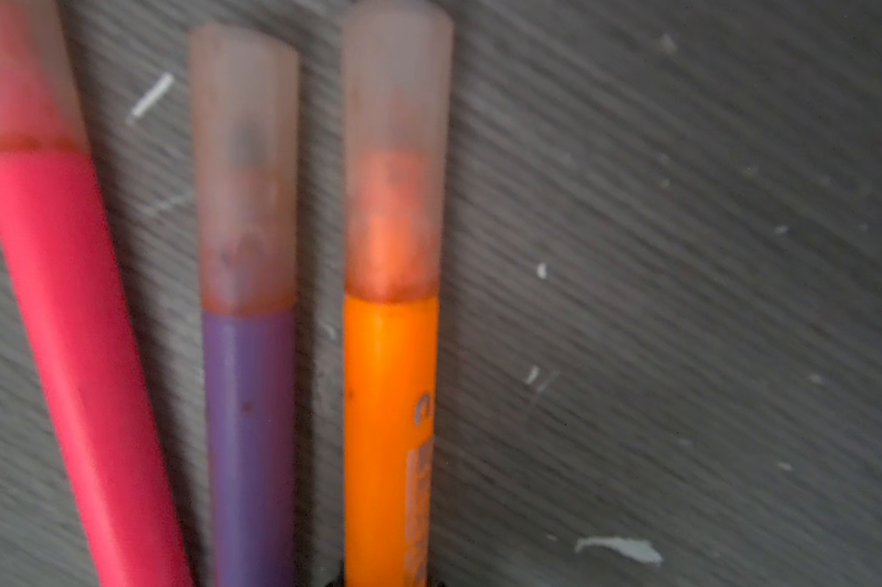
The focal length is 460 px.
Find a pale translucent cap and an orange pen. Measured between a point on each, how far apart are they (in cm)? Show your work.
Pale translucent cap: pixel (238, 128), depth ~ 6.5 cm
Orange pen: pixel (397, 370), depth ~ 6.9 cm
Difference in the image plane ~ 3.9 cm
Depth difference = 6.9 - 6.5 = 0.4 cm
Total distance = sqrt(difference in the image plane**2 + depth difference**2) = sqrt(3.9**2 + 0.4**2) = 3.9 cm
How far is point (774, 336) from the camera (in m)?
0.07
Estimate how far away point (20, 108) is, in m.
0.07
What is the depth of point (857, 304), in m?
0.07
